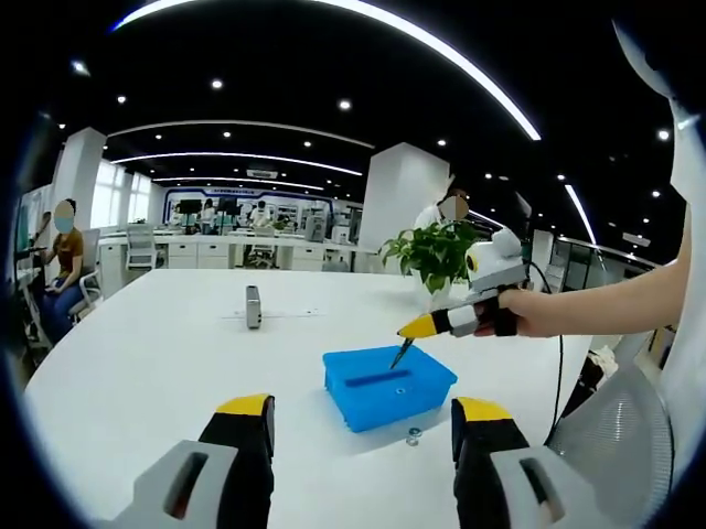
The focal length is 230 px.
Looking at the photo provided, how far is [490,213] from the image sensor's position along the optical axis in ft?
14.161

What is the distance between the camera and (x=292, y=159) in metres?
4.178

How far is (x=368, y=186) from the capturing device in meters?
3.603

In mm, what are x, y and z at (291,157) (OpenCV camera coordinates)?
(-1557, -2680, 4143)

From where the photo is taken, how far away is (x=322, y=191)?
194.38 inches

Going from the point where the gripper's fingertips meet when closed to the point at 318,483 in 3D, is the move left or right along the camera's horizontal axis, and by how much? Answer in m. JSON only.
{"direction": "left", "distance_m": 0.050}

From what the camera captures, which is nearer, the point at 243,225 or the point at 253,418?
the point at 253,418

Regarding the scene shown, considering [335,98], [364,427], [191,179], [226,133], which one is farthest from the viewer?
[191,179]

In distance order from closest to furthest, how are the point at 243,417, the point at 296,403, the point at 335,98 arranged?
1. the point at 243,417
2. the point at 296,403
3. the point at 335,98

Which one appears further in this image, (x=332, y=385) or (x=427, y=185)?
(x=427, y=185)

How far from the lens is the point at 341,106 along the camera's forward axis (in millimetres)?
2434

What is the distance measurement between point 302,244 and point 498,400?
2.696 m

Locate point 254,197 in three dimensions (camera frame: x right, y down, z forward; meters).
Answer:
(-2.593, -2.028, 4.662)

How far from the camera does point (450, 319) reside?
0.839ft

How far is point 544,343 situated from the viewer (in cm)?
57.4

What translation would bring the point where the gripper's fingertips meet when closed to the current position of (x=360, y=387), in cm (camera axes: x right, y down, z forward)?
(-1.3, 9.5, 21.3)

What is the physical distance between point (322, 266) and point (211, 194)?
388.6cm

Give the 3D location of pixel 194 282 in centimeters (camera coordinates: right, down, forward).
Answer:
(-62.2, -1.0, 67.6)

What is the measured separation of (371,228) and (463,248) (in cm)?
289.6

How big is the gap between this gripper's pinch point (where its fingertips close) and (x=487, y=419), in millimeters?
61

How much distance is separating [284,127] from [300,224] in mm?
2320

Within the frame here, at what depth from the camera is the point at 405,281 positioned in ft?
4.002

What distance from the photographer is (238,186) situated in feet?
14.735

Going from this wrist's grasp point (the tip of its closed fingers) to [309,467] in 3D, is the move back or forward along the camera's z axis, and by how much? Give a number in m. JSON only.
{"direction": "forward", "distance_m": 0.062}

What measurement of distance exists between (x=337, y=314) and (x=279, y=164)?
5.166 m

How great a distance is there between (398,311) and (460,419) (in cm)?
64.8

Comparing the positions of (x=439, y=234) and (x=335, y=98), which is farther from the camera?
(x=335, y=98)
